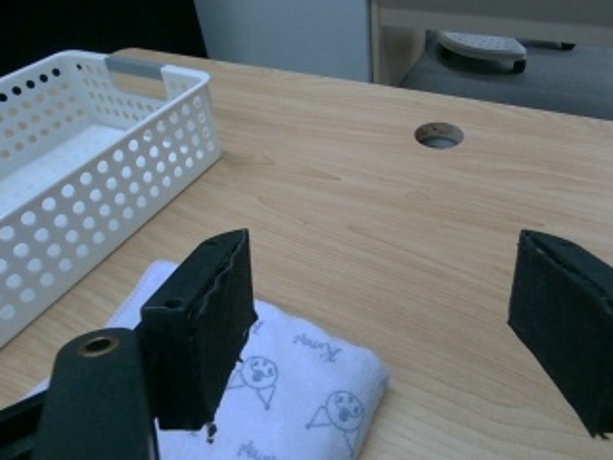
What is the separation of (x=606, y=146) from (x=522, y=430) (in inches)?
11.62

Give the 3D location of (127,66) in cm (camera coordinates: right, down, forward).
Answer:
(-17.5, -16.1, 42.6)

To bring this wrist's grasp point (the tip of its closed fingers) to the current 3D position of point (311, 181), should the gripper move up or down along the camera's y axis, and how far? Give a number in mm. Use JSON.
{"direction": "up", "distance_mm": 51}

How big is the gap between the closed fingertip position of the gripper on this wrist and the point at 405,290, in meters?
0.183

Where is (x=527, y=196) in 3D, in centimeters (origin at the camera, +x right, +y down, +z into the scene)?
(18.5, -2.8, 33.2)

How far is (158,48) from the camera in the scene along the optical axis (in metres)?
1.381

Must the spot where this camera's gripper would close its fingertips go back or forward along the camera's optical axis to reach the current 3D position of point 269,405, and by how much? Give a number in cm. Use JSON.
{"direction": "forward", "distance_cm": 10.2}

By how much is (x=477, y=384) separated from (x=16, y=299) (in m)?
0.299

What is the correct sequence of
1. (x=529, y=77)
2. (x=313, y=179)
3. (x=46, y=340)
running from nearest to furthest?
(x=46, y=340) < (x=313, y=179) < (x=529, y=77)

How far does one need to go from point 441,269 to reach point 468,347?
63mm

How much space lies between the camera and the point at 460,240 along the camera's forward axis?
1.011 ft

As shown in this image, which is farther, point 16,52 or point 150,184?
point 16,52

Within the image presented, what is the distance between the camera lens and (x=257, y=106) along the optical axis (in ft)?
1.647

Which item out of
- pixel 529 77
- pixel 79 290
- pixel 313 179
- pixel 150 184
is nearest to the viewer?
pixel 79 290

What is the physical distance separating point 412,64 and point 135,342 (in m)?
1.941

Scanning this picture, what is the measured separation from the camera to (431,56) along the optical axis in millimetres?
1849

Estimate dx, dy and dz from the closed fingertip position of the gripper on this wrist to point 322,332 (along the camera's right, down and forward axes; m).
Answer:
(-0.010, 0.051, 0.122)

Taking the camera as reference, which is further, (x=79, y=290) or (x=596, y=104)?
(x=596, y=104)

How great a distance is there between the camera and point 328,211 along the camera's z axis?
1.155 ft

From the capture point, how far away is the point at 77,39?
1180 millimetres

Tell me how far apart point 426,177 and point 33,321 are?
324mm

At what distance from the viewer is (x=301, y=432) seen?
198mm

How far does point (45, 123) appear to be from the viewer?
46.8 centimetres

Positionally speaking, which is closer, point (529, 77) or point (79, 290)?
point (79, 290)

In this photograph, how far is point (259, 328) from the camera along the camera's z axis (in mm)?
244

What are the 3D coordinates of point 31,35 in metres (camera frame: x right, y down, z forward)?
(-0.674, -0.481, 1.091)

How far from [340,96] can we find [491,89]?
1348 mm
